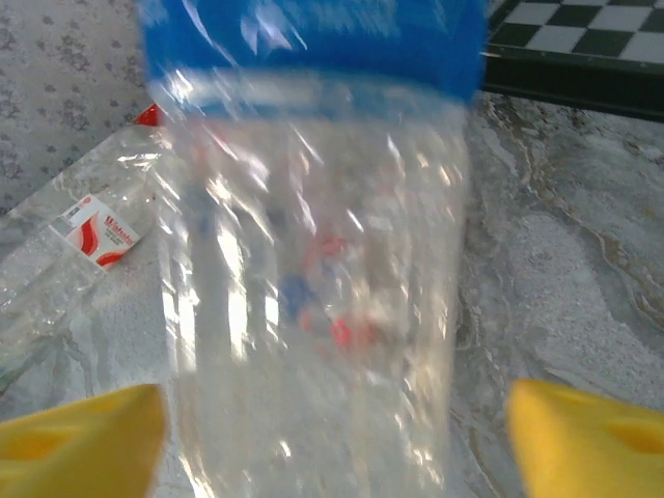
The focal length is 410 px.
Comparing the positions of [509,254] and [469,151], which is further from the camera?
[469,151]

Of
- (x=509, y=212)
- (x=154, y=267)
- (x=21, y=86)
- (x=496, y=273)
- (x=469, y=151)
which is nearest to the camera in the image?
(x=496, y=273)

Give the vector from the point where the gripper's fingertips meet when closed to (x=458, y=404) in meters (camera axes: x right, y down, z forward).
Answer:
(0.077, 0.062, 0.160)

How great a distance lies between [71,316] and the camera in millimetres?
395

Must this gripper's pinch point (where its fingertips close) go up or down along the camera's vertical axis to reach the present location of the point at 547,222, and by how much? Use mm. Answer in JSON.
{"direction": "up", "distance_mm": 56}

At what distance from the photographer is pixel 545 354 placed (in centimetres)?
25.7

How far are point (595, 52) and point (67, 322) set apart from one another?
21.50 inches

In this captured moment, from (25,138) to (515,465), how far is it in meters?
0.702

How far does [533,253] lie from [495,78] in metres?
0.209

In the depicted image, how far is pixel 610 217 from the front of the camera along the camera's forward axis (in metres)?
0.300

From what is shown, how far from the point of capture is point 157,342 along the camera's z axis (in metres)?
0.347

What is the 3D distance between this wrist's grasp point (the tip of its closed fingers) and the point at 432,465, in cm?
18.1

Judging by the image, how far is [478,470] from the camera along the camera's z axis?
230 millimetres

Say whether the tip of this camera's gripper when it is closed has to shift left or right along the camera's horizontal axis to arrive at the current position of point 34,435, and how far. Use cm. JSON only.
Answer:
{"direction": "left", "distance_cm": 5.4}

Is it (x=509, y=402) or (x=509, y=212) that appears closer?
(x=509, y=402)

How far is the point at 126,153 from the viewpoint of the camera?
540 mm

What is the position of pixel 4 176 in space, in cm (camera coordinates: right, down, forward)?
(-47.0, -10.4, 57.3)

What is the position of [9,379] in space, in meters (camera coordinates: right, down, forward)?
(-0.297, 0.119, 0.368)

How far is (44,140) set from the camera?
589 millimetres

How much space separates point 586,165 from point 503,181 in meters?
0.066

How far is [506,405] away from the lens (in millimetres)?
245

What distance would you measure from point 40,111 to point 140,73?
0.512 ft

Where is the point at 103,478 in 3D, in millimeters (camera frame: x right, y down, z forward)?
(-40, 40, 70)

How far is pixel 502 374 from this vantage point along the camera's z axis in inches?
10.10

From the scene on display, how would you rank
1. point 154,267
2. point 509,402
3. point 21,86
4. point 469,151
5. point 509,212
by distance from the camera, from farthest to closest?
point 21,86
point 154,267
point 469,151
point 509,212
point 509,402

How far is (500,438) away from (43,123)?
687 mm

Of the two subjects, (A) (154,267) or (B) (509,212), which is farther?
(A) (154,267)
